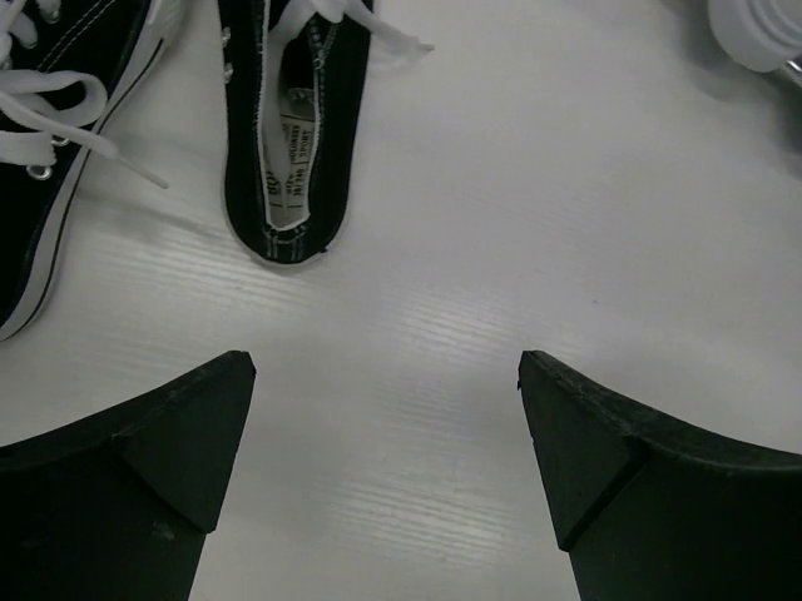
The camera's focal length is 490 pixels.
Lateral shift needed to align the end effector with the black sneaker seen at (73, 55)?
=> 0.133 metres left to line up with the black sneaker seen at (73, 55).
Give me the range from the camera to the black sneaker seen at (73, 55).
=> Its depth is about 0.204 metres.
